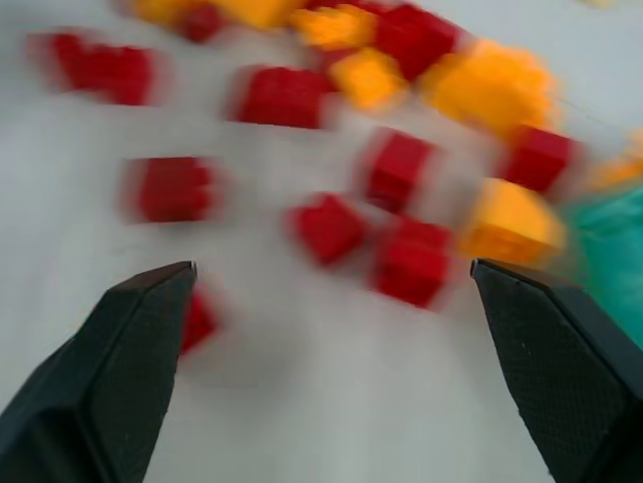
(1) Find the depth of point column 310, row 125. Use cm.
Solution: 21.8
(2) distance from camera to point column 447, row 28? Use cm.
Solution: 22.7
(3) the depth at point column 275, row 112? Use cm.
Solution: 21.1
(4) Which one is closer to the lens, point column 407, row 196 or point column 174, row 312, in this image?
Solution: point column 174, row 312
(5) Which one is more distant from the lens: point column 276, row 180 or point column 62, row 351?
Solution: point column 276, row 180
